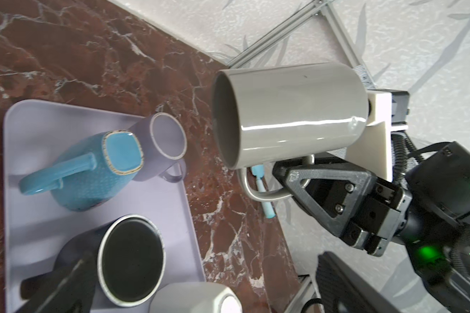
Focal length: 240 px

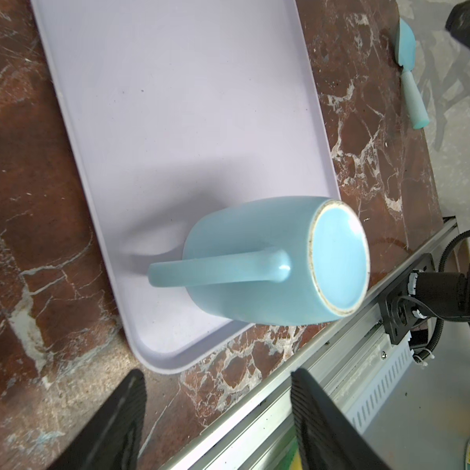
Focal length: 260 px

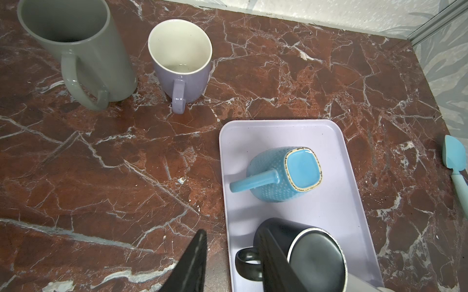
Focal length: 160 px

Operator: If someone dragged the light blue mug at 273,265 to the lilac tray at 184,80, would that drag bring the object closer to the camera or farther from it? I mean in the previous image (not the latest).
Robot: Farther
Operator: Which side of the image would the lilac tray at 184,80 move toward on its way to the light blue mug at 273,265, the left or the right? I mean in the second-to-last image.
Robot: Right
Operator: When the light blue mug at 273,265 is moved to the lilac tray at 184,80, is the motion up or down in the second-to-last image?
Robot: Up
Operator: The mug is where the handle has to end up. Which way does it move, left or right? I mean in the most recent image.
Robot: Left
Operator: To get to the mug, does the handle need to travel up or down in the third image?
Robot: Up
